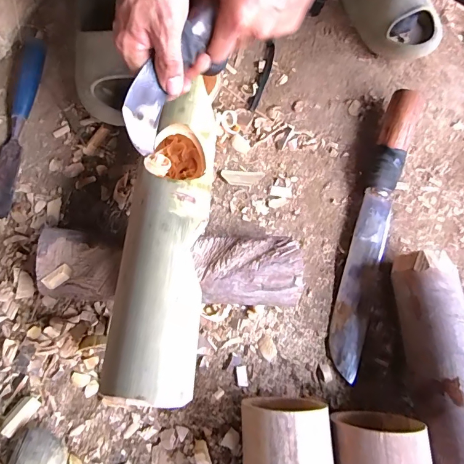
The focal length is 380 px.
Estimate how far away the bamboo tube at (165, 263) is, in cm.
34.8
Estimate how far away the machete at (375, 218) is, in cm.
44.5
